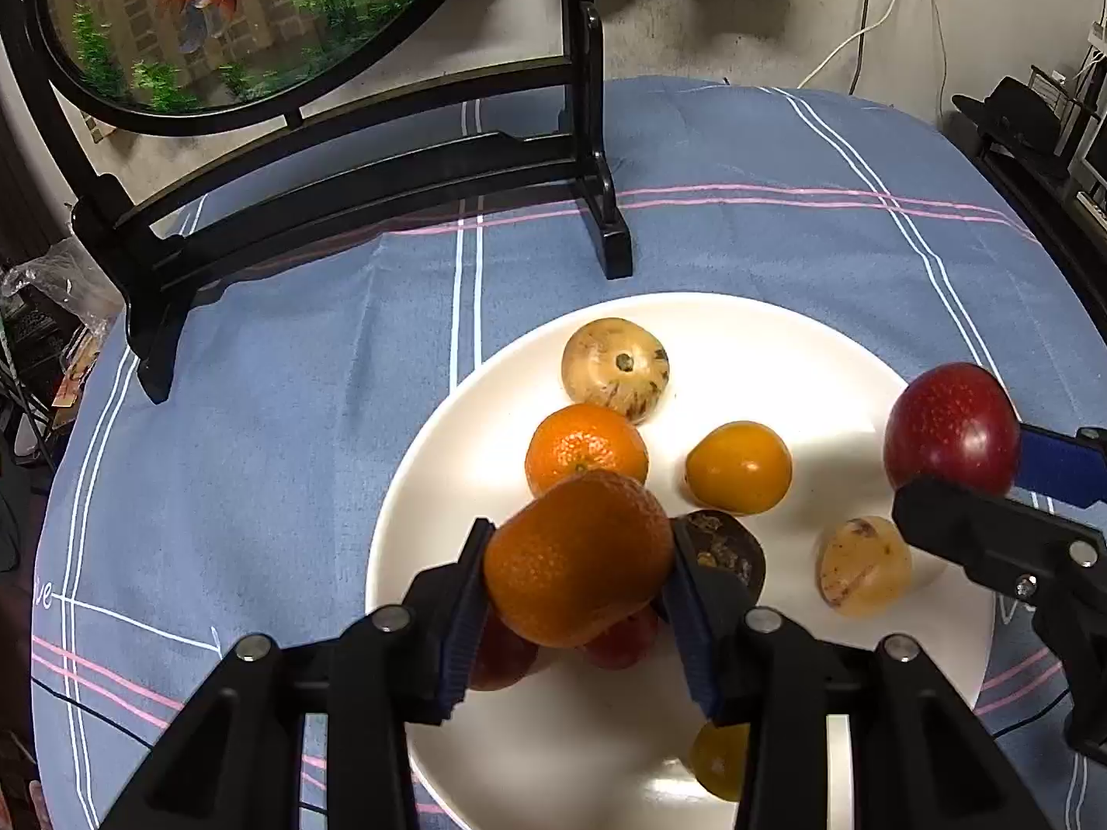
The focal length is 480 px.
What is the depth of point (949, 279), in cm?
24.2
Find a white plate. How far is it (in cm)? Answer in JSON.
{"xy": [564, 771], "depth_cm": 13.9}
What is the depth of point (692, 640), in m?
0.08
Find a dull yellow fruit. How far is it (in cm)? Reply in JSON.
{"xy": [866, 557], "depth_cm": 14.9}
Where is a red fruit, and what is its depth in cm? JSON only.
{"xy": [629, 638], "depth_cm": 14.3}
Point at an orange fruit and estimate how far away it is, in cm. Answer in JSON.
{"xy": [585, 553], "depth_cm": 9.0}
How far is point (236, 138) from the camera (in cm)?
69.6
